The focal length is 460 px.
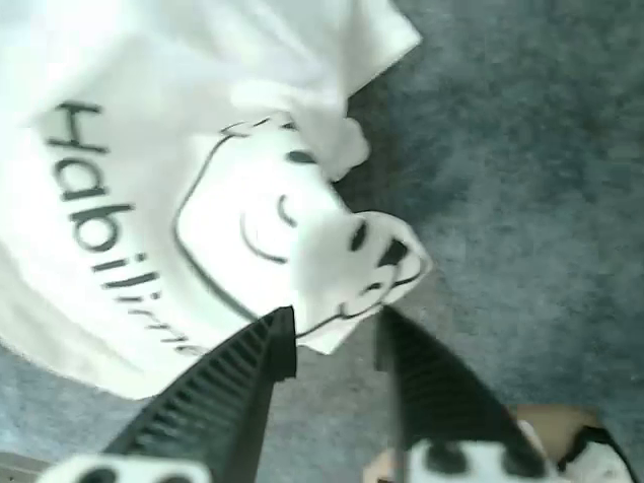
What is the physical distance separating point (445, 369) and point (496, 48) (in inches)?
6.56

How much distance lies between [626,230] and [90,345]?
236mm

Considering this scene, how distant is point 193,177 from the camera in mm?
156

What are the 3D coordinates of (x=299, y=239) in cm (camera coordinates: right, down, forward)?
(-0.6, 0.0, 12.9)

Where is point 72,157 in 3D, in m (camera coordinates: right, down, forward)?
(-0.072, -0.024, 0.132)

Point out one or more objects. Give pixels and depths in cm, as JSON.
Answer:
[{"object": "white shirt", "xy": [150, 170], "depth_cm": 14.7}]

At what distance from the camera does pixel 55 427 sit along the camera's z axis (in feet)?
0.937

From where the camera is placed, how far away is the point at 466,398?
9.3cm

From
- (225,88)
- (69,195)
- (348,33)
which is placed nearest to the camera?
(69,195)

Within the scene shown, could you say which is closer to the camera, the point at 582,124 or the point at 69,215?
the point at 69,215

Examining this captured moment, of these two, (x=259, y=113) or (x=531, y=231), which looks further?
(x=531, y=231)

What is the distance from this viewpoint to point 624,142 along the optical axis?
8.16 inches

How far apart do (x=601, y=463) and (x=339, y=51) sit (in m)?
0.227

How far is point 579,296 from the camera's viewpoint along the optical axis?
0.220 metres

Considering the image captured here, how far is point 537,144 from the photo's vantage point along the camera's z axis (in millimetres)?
213

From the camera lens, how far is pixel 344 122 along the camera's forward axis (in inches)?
7.95

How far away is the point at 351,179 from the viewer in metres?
0.230

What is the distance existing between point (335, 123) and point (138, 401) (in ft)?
0.665
